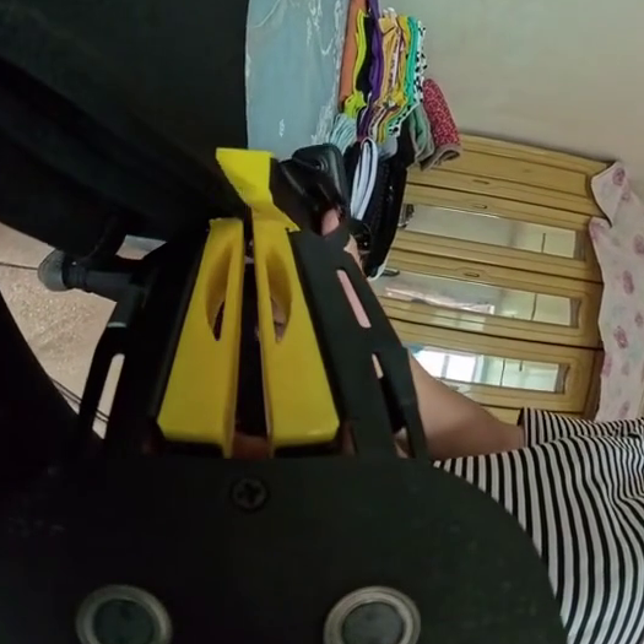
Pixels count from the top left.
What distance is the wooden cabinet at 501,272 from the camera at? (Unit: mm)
Roughly 2002mm.
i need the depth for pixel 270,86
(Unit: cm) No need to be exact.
Roughly 40cm.
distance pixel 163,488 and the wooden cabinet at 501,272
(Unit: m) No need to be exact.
Roughly 2.27m.
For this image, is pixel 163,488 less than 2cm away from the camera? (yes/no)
No.
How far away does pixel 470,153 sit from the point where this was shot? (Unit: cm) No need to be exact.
Roughly 188cm.
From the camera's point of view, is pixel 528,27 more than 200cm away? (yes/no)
No.
